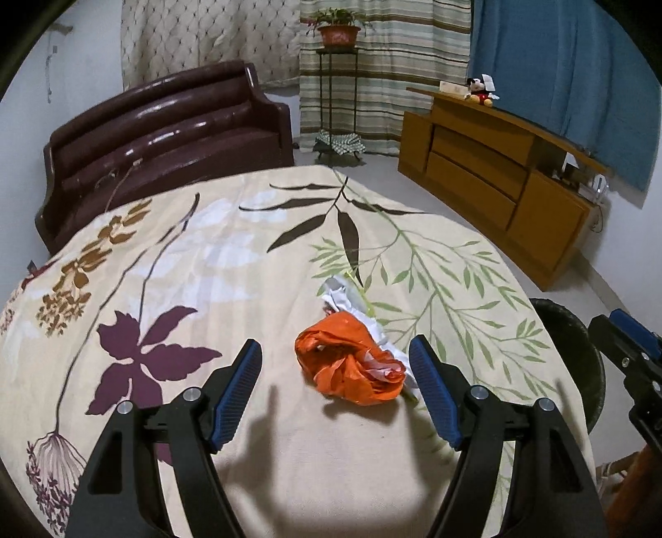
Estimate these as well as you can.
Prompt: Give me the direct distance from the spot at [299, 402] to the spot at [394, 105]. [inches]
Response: Roughly 86.1in.

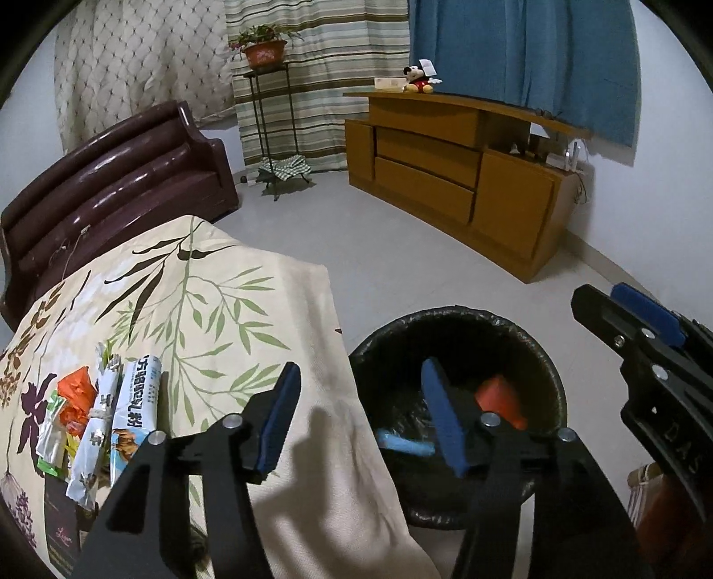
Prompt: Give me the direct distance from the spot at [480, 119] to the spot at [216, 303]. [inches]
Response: Roughly 42.0in.

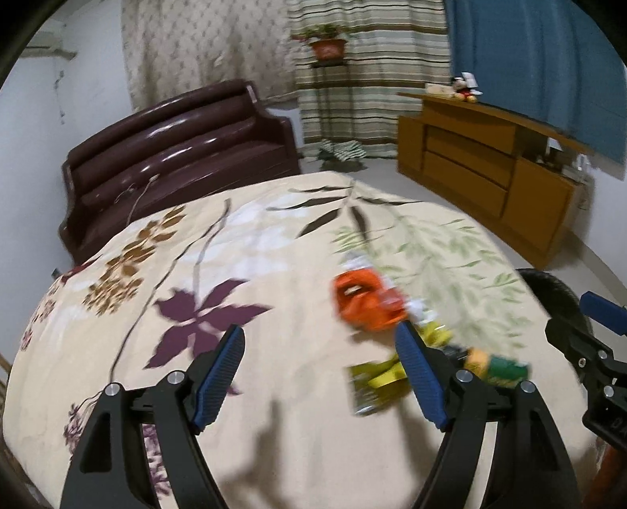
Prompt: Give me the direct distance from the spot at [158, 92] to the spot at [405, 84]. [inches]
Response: Roughly 86.5in.

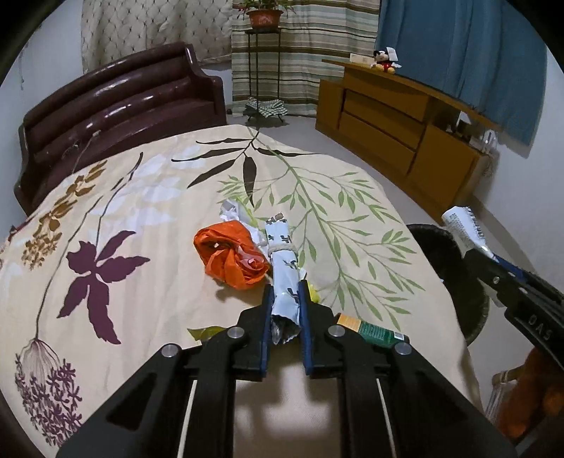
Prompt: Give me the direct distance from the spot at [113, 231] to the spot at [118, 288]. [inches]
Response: Roughly 3.1in.

